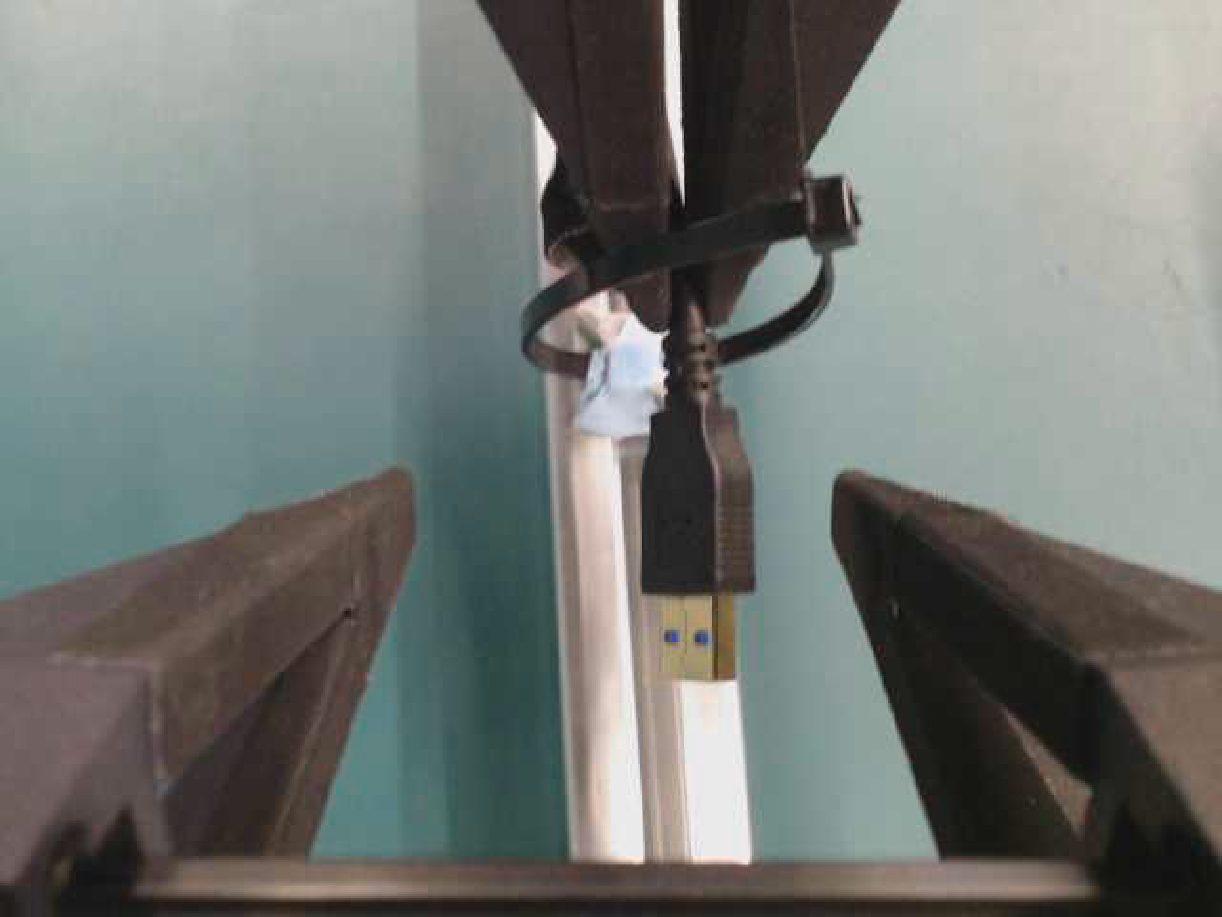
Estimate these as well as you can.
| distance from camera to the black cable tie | 0.146 m |
